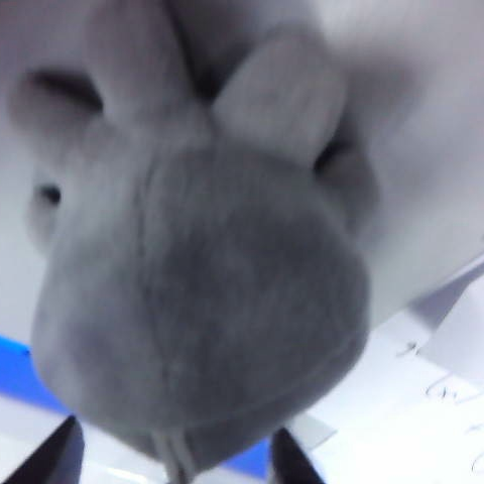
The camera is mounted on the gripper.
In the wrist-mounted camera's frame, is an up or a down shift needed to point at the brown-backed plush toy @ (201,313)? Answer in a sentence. To be aimed dead at the brown-backed plush toy @ (201,313), I should move in my camera view up.
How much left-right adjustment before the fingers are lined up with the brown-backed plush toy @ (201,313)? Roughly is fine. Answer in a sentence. In the left-right direction, the brown-backed plush toy @ (201,313) is displaced from the claw by 7 millimeters to the right.
